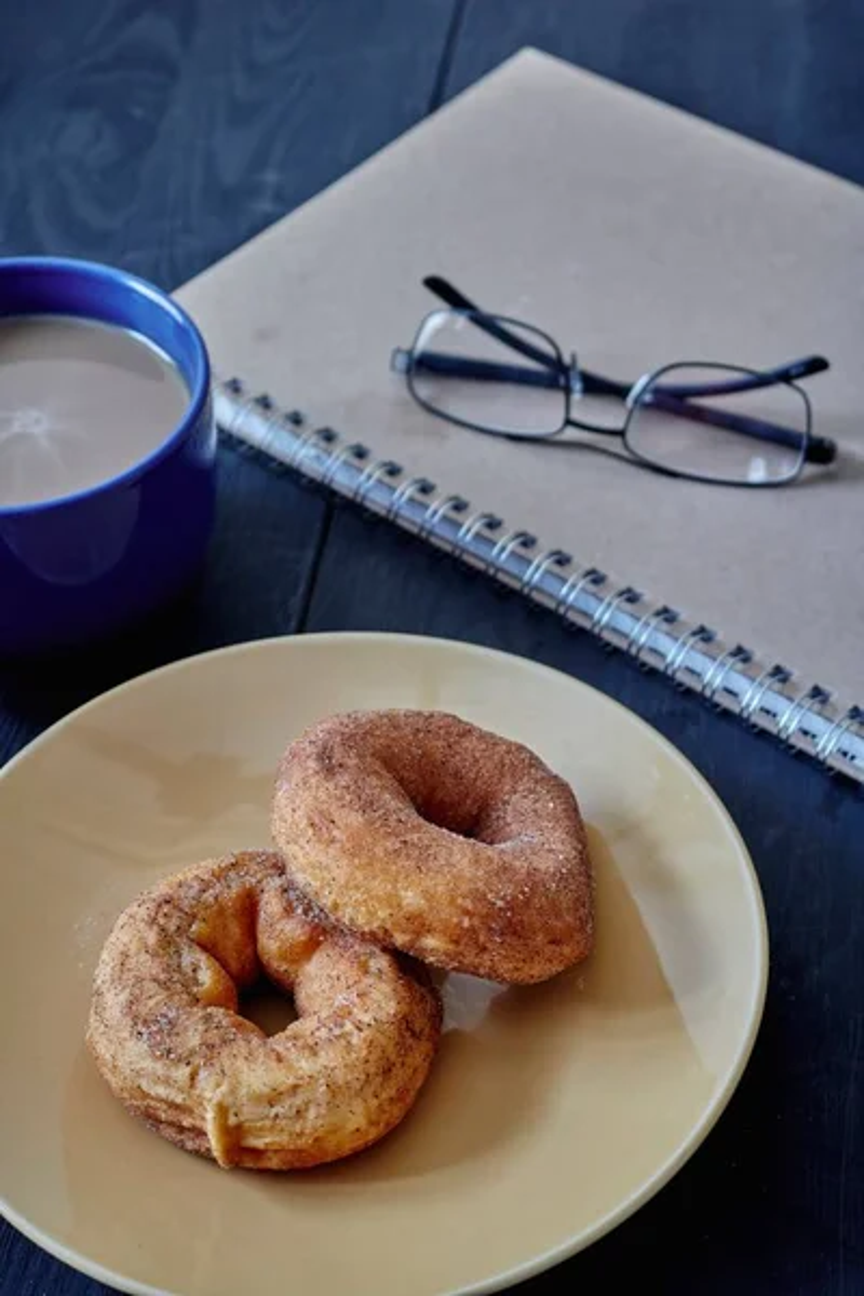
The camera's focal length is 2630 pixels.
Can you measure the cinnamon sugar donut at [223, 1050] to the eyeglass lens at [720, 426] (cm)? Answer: 27.7
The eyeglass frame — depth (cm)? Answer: 78.3
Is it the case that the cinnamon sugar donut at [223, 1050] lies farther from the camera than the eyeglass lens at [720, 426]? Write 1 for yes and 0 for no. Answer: 0
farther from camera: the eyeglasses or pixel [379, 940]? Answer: eyeglasses
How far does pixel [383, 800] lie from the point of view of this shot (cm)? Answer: 62.1
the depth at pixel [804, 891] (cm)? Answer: 66.6
